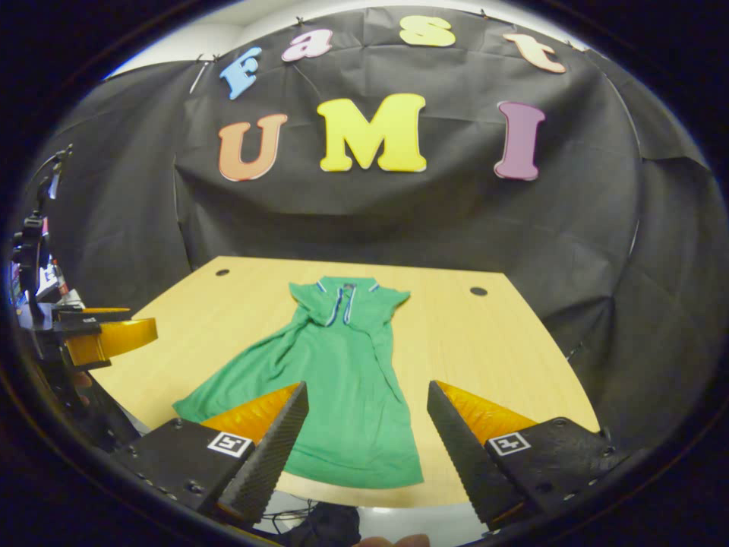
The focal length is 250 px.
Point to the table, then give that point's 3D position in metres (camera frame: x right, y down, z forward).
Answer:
[479,357], at (0.231, 0.190, 0.422)

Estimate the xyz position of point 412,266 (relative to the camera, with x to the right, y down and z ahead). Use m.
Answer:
(0.171, -0.029, 0.849)

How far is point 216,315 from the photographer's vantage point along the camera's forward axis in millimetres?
526

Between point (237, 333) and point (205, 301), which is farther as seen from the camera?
point (205, 301)

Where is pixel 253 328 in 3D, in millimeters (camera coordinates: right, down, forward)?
(-251, 139, 493)

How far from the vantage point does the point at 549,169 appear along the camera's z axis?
525 mm

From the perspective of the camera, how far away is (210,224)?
91.6 cm

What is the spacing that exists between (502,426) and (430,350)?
39.2cm

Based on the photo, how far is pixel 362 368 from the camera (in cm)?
40.7

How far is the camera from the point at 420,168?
663 millimetres

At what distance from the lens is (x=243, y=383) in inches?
13.42

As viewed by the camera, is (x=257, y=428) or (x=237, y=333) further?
(x=237, y=333)

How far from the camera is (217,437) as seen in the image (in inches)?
2.42

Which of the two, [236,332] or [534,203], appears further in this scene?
[534,203]

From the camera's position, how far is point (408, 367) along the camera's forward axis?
41.2 centimetres

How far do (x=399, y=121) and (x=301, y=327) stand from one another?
708mm

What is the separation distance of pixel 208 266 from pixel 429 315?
0.81m

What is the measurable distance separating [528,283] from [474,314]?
13.16 inches
